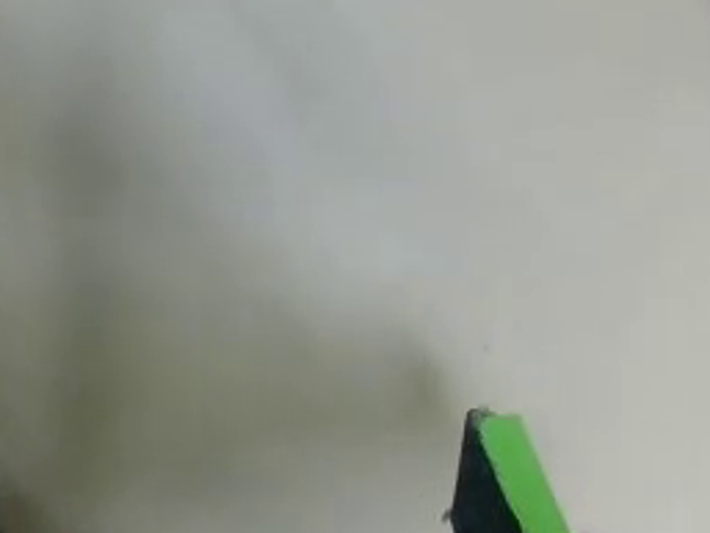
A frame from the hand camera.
> In three-dimensional space, how far apart are point (164, 294) and point (203, 95)? Round it.
0.03 meters.
> So how far away from us is point (203, 95) in this picture? Round it.
0.16 meters.
> Would point (164, 294) be farther from the viewpoint than point (694, 470)?
No.
> Along the viewing direction, how far away is point (316, 211)? Round it.
0.17 meters.
